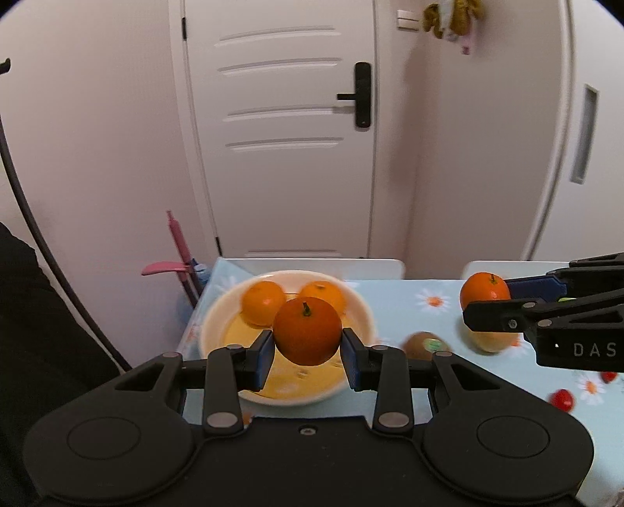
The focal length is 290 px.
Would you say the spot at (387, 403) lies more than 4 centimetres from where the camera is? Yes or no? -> yes
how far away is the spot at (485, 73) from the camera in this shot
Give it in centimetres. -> 49.2 centimetres
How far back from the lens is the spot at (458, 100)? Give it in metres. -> 0.681 metres
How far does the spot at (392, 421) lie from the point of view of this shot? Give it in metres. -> 0.060 metres
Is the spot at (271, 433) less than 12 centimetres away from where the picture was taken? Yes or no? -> yes
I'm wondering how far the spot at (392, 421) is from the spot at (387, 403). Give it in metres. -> 0.008 metres
